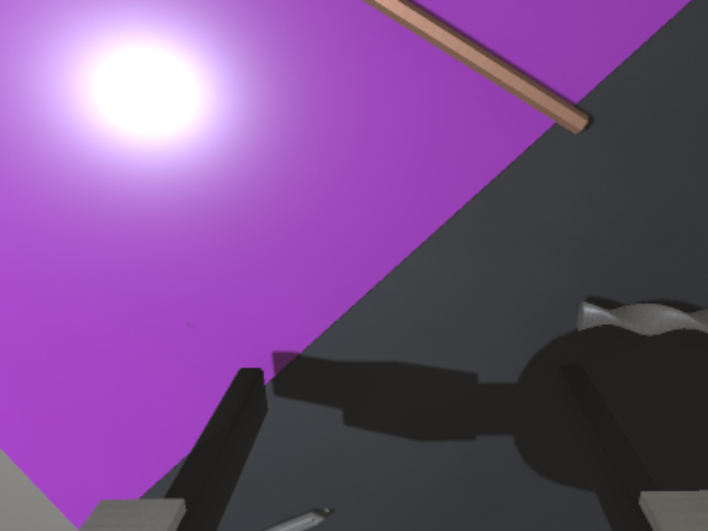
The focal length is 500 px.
Nearer to camera: the spot at pixel [368, 448], or the spot at pixel [660, 290]? -> Looks like the spot at pixel [660, 290].
Along the viewing direction, how far away is the spot at pixel [337, 292]? A rough figure will do. -> It's roughly 7in from the lens.
How far do you reckon the spot at pixel [39, 328] is from the spot at pixel [304, 186]? A rough figure will do. -> roughly 4in
